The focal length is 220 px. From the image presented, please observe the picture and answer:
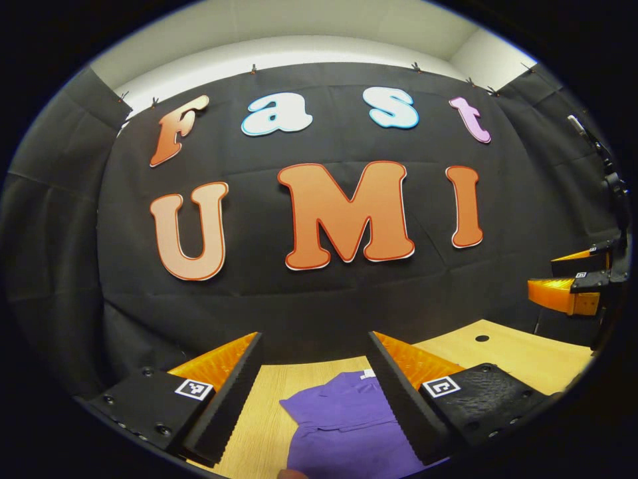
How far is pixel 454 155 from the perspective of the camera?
0.535 metres

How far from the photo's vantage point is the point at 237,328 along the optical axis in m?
0.621

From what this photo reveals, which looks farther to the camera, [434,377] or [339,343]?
[339,343]

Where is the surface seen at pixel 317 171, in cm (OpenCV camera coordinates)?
(-0.4, -22.7, 59.5)

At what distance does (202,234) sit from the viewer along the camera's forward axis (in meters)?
0.607

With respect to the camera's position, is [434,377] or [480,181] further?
[480,181]

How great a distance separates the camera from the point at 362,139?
581mm

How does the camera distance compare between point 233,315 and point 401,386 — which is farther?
point 233,315

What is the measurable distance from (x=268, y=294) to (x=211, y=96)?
902 millimetres

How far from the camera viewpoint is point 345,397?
44.4cm

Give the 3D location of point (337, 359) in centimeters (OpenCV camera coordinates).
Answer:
(7.2, 48.9, 65.2)

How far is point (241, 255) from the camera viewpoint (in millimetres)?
609

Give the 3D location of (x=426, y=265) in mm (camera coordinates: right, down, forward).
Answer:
(344, 92, 610)

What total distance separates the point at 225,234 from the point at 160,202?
0.308 m

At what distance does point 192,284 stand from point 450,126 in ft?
3.504

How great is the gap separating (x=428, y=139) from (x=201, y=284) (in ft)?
2.947

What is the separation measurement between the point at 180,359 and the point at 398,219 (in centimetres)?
102.0

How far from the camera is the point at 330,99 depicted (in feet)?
1.919

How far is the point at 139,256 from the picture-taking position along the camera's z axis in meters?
0.593

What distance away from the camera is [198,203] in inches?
23.69

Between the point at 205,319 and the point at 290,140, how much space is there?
28.99 inches
